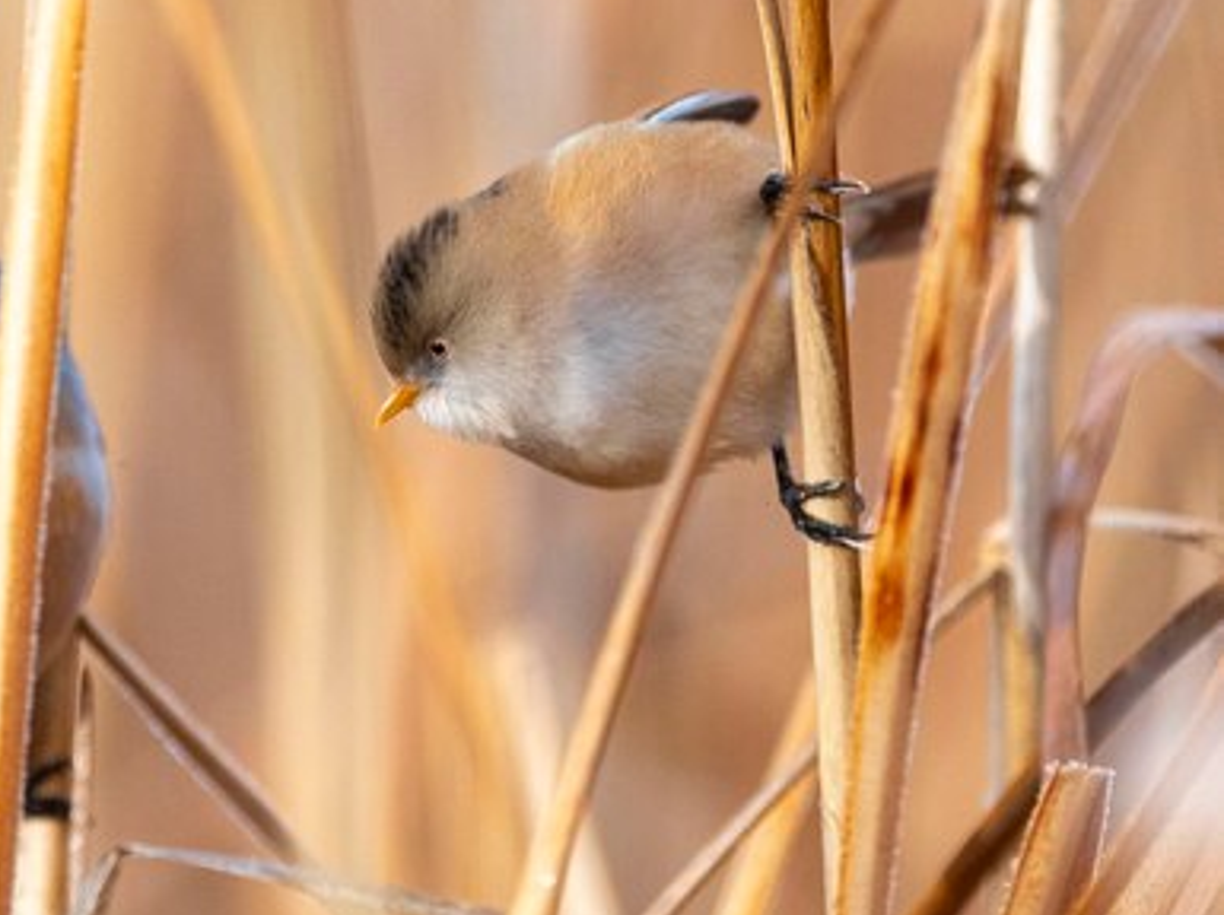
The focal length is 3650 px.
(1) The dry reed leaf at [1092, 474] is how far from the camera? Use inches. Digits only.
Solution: 17.6
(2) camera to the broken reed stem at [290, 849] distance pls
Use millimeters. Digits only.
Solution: 484
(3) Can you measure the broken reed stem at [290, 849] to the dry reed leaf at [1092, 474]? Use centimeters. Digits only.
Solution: 11.5
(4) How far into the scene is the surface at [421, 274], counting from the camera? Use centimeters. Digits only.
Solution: 48.9
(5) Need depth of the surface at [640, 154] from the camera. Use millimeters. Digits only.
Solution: 470
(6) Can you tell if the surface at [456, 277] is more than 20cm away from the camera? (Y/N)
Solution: Y
